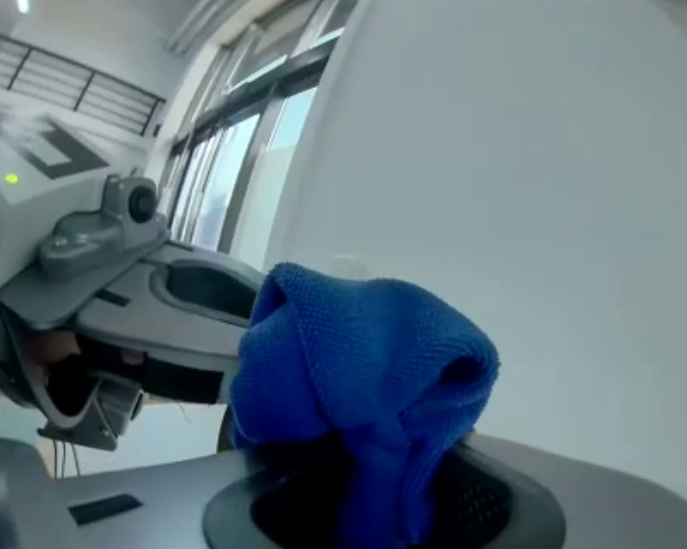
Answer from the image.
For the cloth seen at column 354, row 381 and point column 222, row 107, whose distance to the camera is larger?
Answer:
Point column 222, row 107, I'd say.
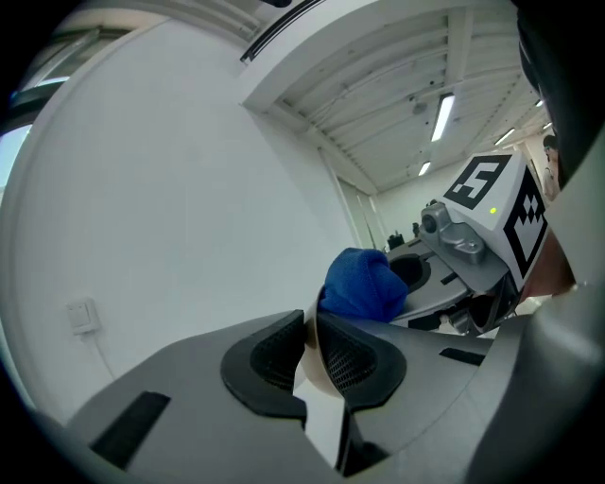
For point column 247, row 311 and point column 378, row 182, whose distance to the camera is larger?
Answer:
Point column 378, row 182, I'd say.
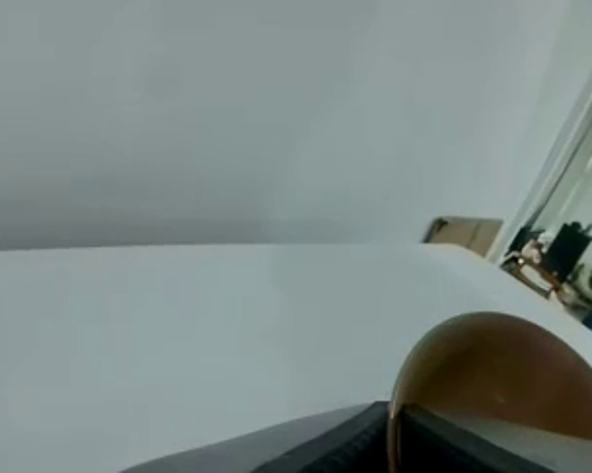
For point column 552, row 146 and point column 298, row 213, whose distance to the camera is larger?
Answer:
Point column 552, row 146, I'd say.
